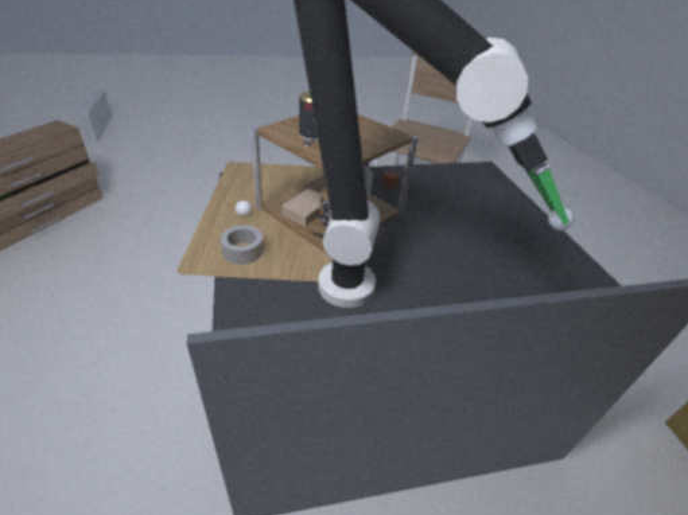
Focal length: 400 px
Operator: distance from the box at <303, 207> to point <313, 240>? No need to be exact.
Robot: Roughly 11 cm in a straight line.
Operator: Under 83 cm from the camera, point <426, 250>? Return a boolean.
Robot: false
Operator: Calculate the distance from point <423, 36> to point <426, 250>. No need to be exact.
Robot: Looks like 64 cm.
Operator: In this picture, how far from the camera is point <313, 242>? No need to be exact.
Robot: Somewhere near 113 cm.
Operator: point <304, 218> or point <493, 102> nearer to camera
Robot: Should be point <493, 102>.
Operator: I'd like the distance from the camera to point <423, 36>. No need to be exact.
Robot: The camera is 62 cm from point <423, 36>.
